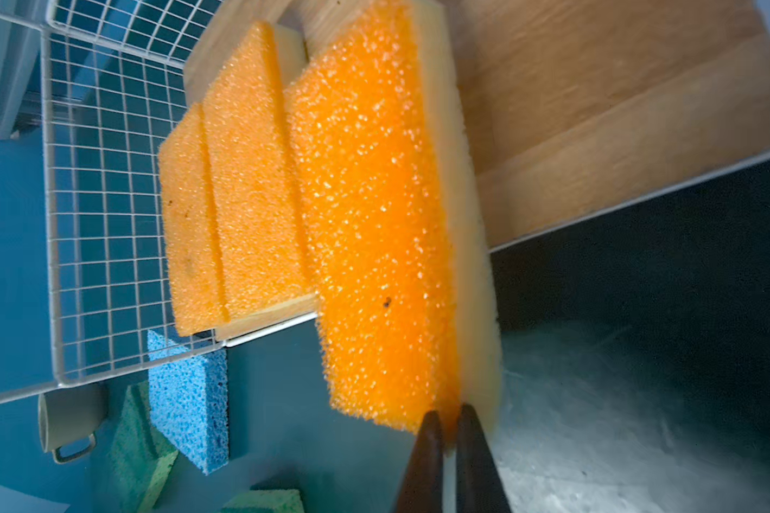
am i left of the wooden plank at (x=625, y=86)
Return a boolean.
True
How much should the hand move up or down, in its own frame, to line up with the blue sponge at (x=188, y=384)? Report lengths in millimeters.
Down: 123 millimeters.
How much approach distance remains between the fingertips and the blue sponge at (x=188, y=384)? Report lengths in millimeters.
Approximately 123 millimeters.
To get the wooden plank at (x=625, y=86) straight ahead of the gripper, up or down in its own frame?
Up.
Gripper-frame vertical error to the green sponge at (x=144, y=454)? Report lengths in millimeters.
Down: 210 millimeters.
